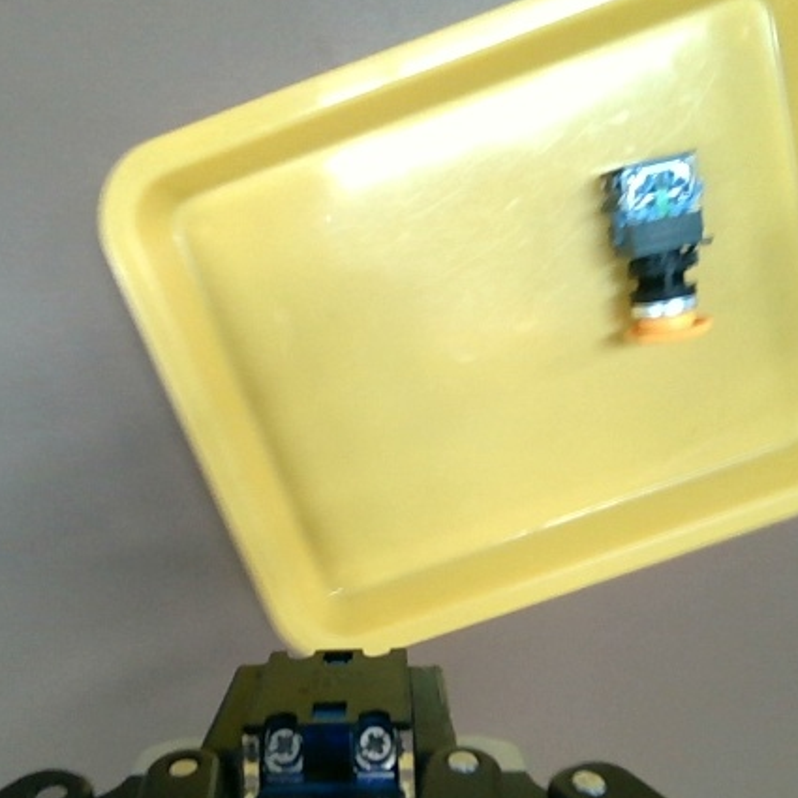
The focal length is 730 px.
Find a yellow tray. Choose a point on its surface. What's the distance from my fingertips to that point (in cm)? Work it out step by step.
Where the fingertips would meet: pixel (339, 705), depth ≈ 16.4 cm
Yellow tray: pixel (368, 269), depth ≈ 34.2 cm
Ahead = object depth - fingertip depth = 34.2 - 16.4 = 17.8 cm
Right of the fingertips ≈ 0.2 cm
Down from the fingertips ≈ -14.0 cm
Total distance = √(ahead² + right² + down²) = √(17.8² + 0.2² + (-14.0)²) = 22.6 cm
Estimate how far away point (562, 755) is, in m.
0.43
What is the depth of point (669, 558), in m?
0.39
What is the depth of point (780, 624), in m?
0.41
